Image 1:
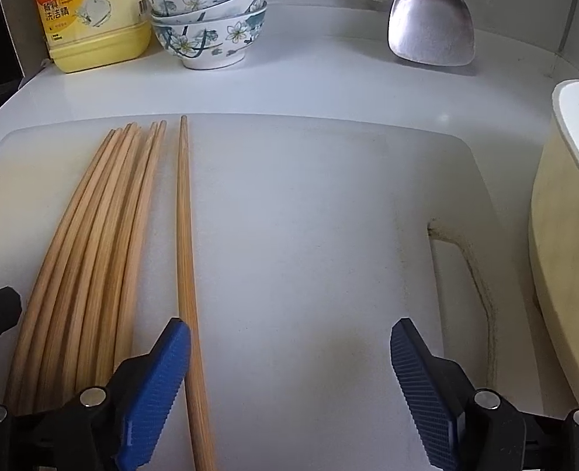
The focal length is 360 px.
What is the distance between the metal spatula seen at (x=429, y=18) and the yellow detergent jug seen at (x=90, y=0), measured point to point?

Approximately 363 mm

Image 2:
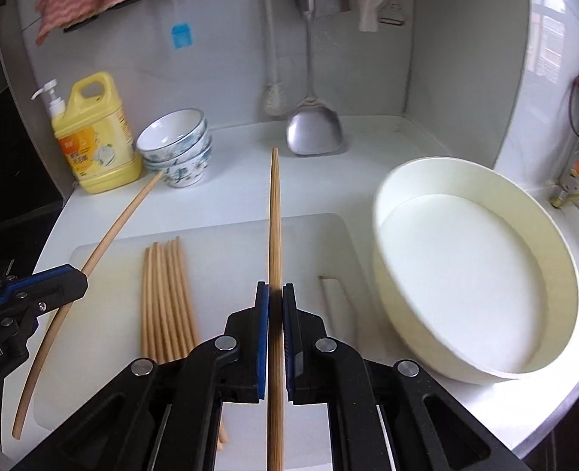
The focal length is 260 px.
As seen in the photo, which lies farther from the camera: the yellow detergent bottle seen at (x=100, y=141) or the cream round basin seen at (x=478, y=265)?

The yellow detergent bottle

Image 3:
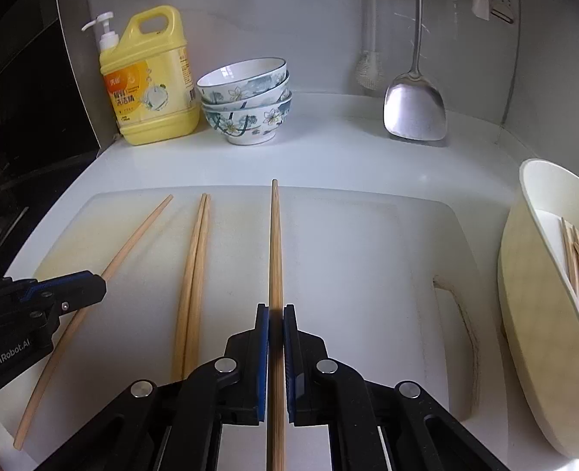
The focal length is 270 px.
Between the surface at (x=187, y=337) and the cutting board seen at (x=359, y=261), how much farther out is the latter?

Approximately 39 mm

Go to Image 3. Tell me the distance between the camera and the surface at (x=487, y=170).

Approximately 293 mm

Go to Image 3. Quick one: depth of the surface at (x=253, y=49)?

Approximately 334 mm

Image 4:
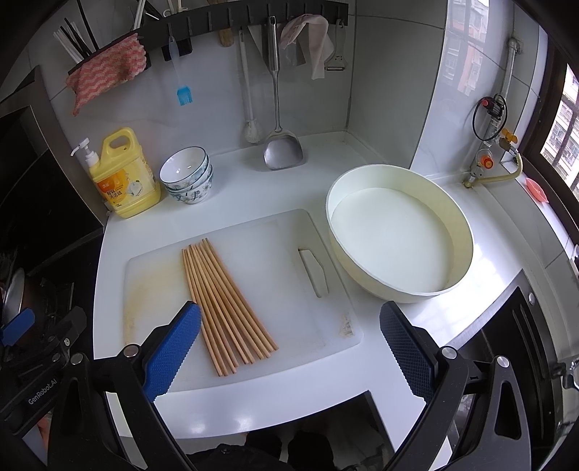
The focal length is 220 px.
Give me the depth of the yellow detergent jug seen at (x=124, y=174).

Approximately 372 mm

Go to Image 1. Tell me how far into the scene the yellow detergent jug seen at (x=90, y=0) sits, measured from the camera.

Approximately 292 mm

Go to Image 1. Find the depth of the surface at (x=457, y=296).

Approximately 147 mm

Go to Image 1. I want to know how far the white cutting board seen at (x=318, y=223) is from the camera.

Approximately 171 mm

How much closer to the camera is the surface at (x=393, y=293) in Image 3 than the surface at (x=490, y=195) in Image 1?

47 mm

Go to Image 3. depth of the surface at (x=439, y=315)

Approximately 142 mm

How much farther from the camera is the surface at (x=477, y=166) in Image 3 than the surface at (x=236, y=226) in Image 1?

127 mm

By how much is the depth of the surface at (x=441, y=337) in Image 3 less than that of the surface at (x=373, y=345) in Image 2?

91 mm

